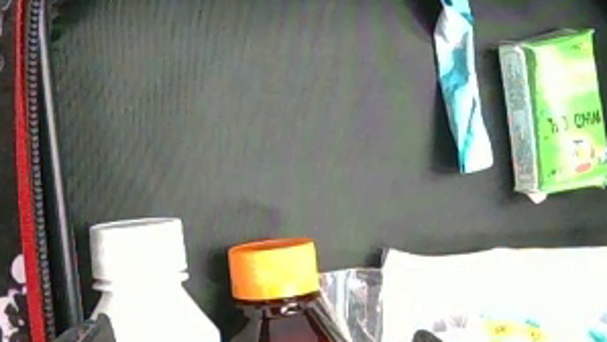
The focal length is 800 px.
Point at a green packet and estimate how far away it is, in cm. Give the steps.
Pixel: (548, 74)
Opposite edges: (545, 37), (565, 191)
Size in the image = sqrt((565 - 545)**2 + (191 - 37)**2) = 155 px
True size ~ 5.7 cm
Depth = focal length * true size / size in the image = 800 * 5.7 / 155 = 29.4 cm
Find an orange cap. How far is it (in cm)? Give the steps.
Pixel: (267, 269)
Opposite edges: (232, 275), (317, 264)
Size in the image = sqrt((317 - 232)**2 + (275 - 264)**2) = 86 px
True size ~ 2.8 cm
Depth = focal length * true size / size in the image = 800 * 2.8 / 86 = 26.0 cm
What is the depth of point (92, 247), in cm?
24.4
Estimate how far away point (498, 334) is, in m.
0.27
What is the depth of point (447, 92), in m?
0.30
